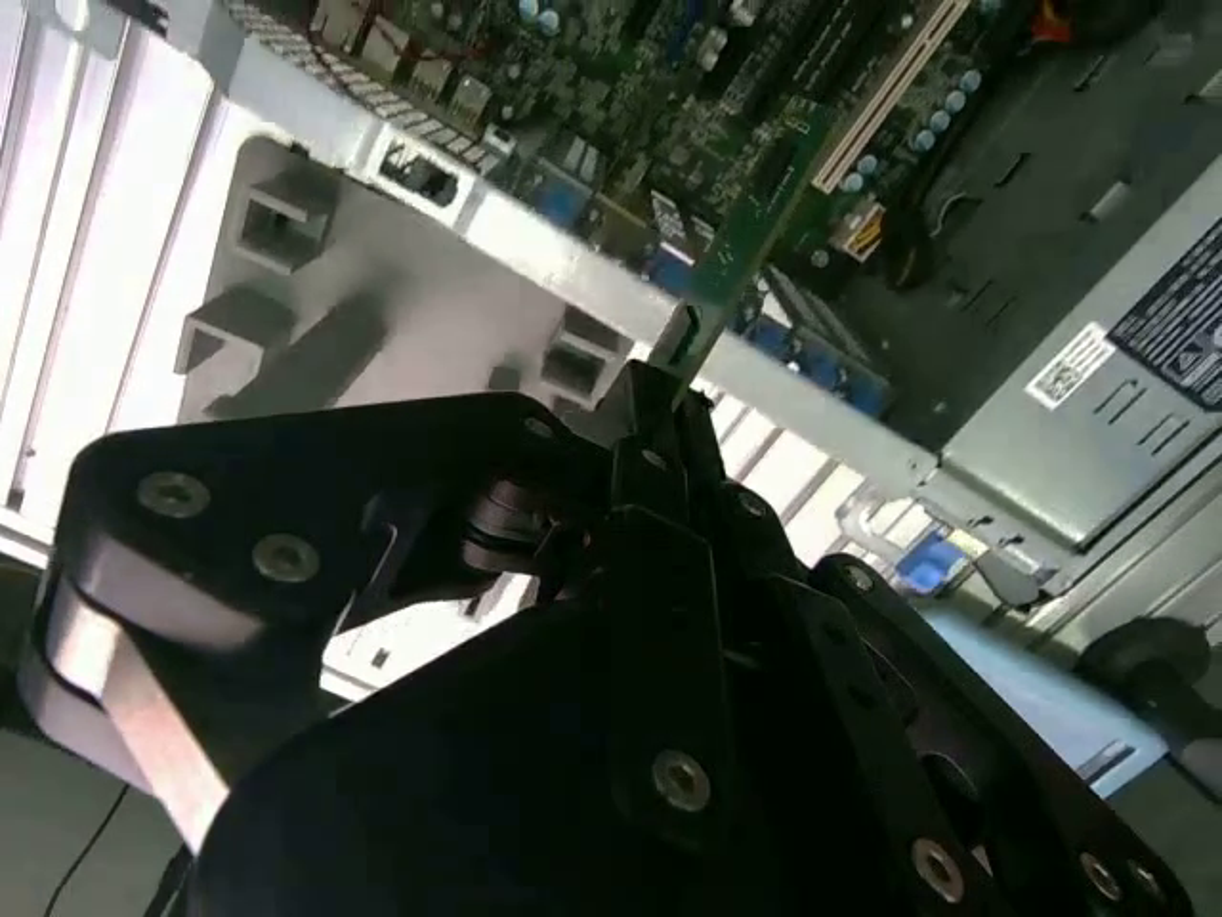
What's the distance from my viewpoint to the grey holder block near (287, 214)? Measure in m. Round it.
Around 0.32 metres.
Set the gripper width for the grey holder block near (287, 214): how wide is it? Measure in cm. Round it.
4 centimetres wide.
